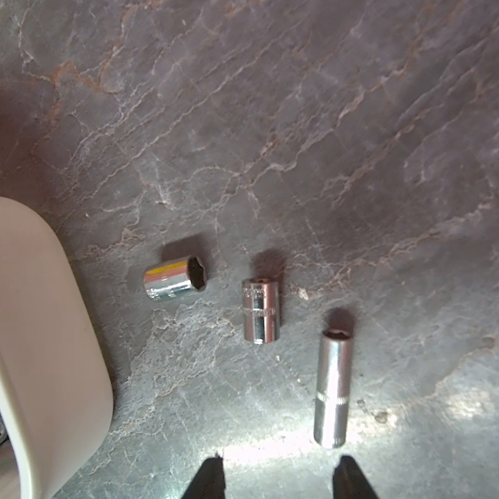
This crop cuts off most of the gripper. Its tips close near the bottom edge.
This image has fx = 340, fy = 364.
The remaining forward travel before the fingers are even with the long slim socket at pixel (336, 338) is six centimetres.
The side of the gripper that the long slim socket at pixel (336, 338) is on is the right.
